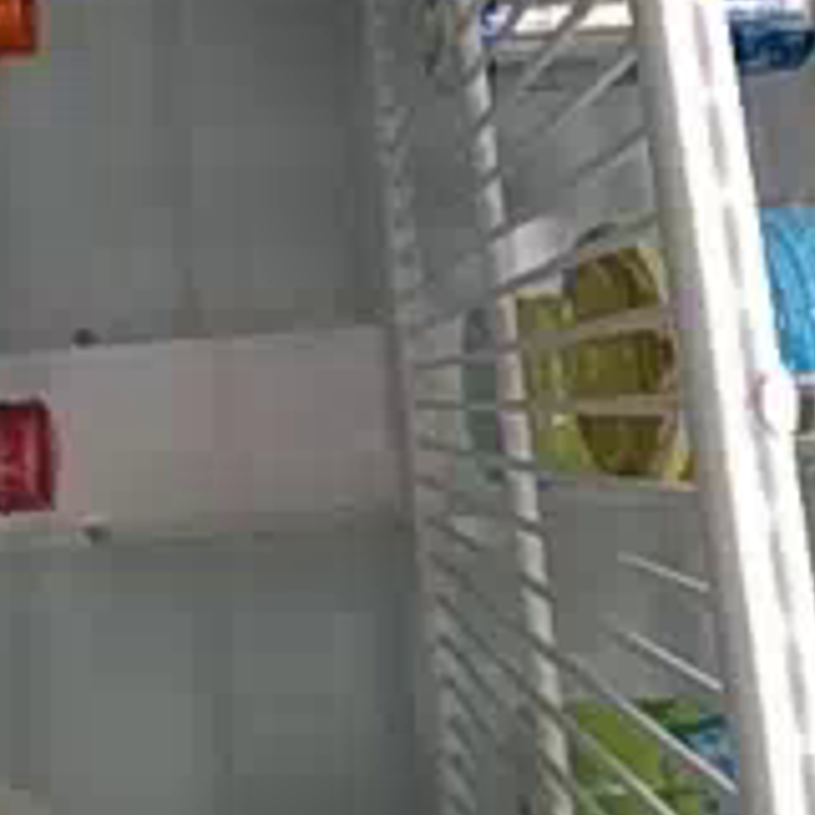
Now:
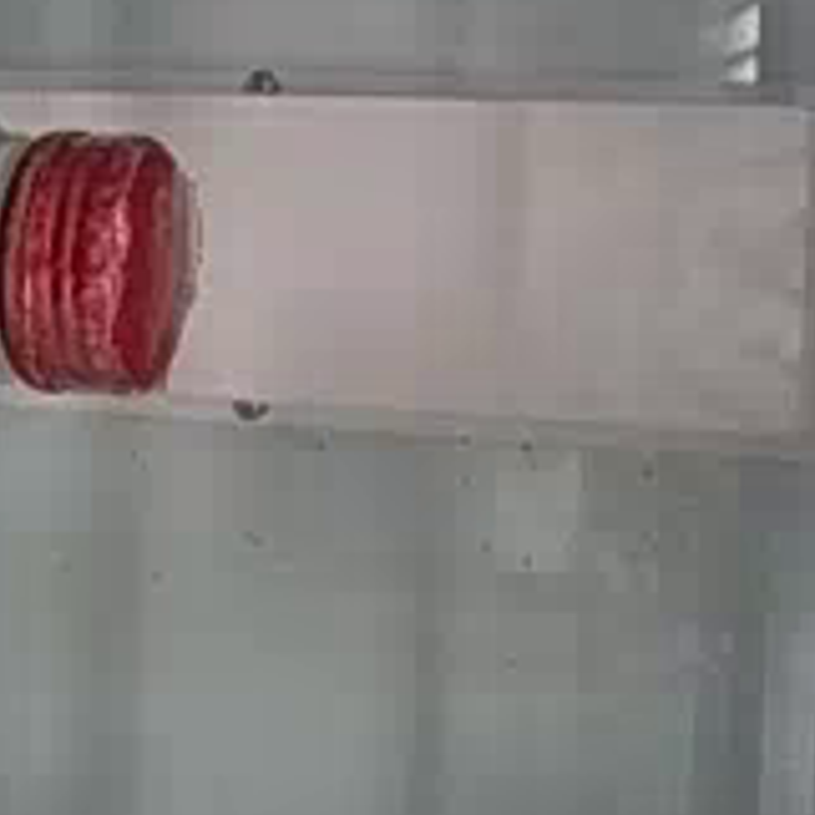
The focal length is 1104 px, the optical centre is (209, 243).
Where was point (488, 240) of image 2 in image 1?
[218, 415]
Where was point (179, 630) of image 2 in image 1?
[64, 681]
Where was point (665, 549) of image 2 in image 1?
[340, 580]
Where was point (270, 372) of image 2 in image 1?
[104, 507]
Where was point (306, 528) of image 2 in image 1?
[135, 603]
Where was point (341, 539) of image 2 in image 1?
[157, 605]
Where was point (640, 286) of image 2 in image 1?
[301, 430]
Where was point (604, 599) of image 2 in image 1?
[311, 616]
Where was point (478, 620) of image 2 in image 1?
[242, 642]
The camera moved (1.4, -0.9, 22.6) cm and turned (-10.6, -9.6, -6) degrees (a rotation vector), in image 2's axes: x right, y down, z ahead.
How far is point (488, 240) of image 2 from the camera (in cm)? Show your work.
Match in image 1: (218, 415)
Lens distortion: small
Corrected for the turn = (218, 415) rotated by (10.6, 9.6, 6) degrees = (396, 220)
Shift in x = 396 - 488 = -92 px
Pixels from centre = 396 - 209 = 187 px
Depth = (focal length * move right - pixels from centre * move ahead) / shift = (1104 * 1.4 - 187 * 22.6) / (-92) = (1545.6 - 4226.2) / (-92) = -2680.6 / (-92) = 29.1 cm
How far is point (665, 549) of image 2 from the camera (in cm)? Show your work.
Match in image 1: (340, 580)
Lens distortion: small
Corrected for the turn = (340, 580) rotated by (10.6, 9.6, 6) degrees = (499, 395)
Shift in x = 499 - 665 = -166 px
Pixels from centre = 499 - 209 = 290 px
Depth = (focal length * move right - pixels from centre * move ahead) / shift = (1104 * 1.4 - 290 * 22.6) / (-166) = (1545.6 - 6554) / (-166) = -5008.4 / (-166) = 30.2 cm
